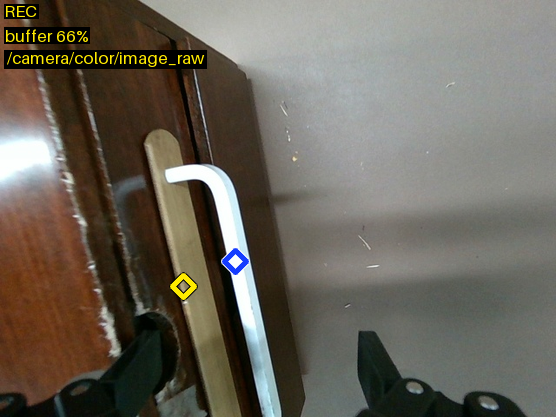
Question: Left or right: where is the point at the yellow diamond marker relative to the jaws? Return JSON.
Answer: {"answer": "left"}

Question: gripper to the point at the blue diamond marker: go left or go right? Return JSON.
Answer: {"answer": "left"}

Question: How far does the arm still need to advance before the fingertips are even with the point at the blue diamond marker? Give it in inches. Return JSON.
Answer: {"answer_in": 0.4}

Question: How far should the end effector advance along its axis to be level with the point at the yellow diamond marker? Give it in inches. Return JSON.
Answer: {"answer_in": 0.3}

